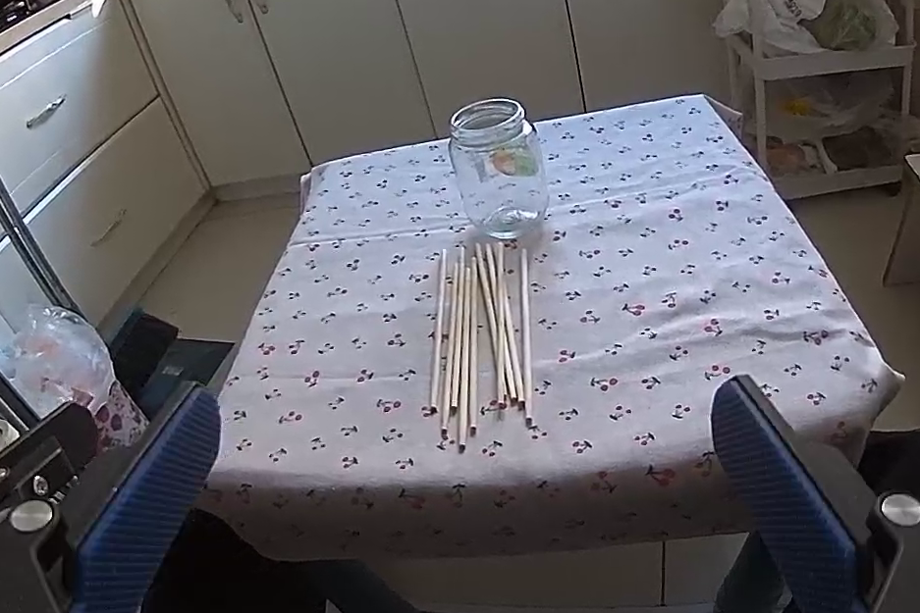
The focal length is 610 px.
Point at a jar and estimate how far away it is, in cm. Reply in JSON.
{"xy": [497, 158], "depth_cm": 53.5}
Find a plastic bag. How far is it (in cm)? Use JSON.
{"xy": [60, 357], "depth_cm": 75.9}
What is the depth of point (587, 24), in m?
1.254
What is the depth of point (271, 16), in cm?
136.8
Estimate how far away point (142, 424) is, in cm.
89.1
